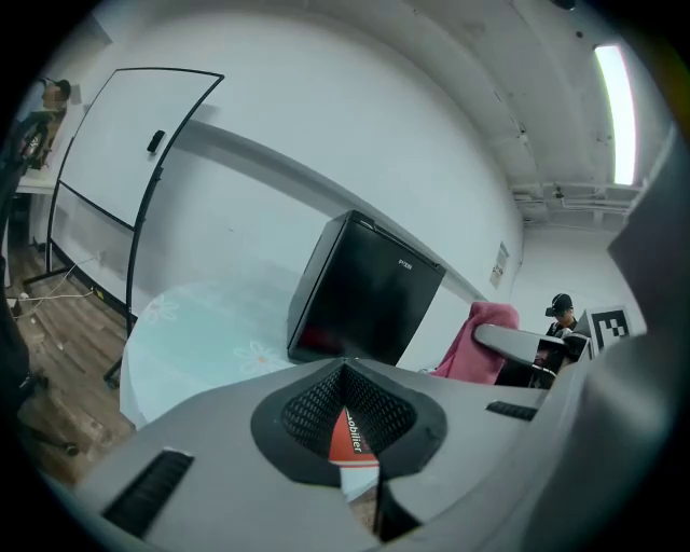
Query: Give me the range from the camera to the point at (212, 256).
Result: About 31.0 in
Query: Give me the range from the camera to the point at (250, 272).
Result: About 34.4 in
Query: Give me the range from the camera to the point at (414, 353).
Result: About 58.7 in
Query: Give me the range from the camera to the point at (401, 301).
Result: About 19.0 in
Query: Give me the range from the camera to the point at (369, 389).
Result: About 3.0 in
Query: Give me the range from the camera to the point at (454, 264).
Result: About 48.1 in
